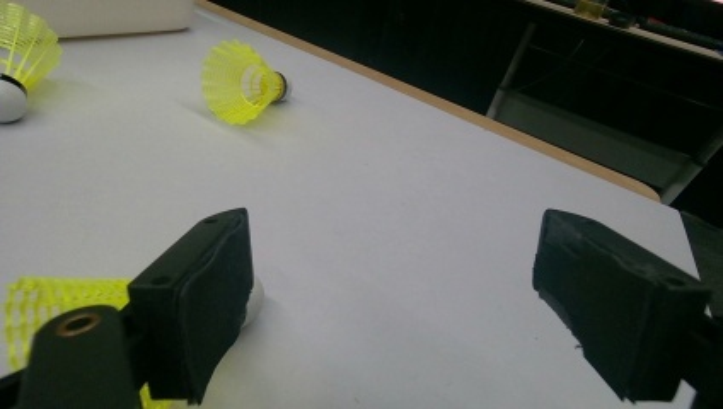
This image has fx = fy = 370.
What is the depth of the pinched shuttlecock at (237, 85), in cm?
28.2
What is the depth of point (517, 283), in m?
0.227
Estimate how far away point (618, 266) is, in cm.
7.1
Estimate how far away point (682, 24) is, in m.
1.264
